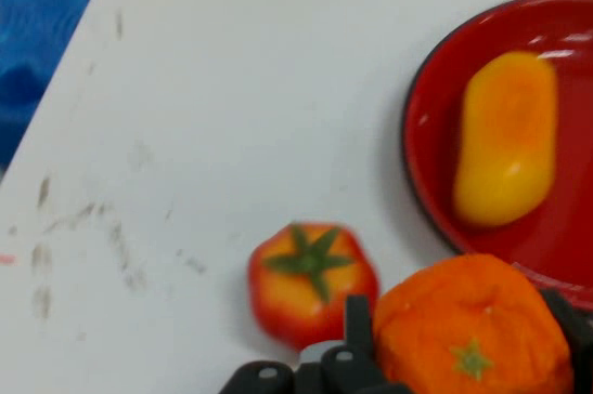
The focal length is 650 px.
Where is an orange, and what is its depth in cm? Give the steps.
Location: (474, 340)
Opposite edges: (376, 347), (564, 335)
Size in the image = sqrt((564 - 376)**2 + (347 - 335)**2) = 188 px
True size ~ 4.6 cm
Distance from the camera = focal length * true size / size in the image = 650 * 4.6 / 188 = 15.9 cm
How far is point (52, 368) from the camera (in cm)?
37.5
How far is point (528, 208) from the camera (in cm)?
39.1
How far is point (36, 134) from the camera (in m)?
0.46
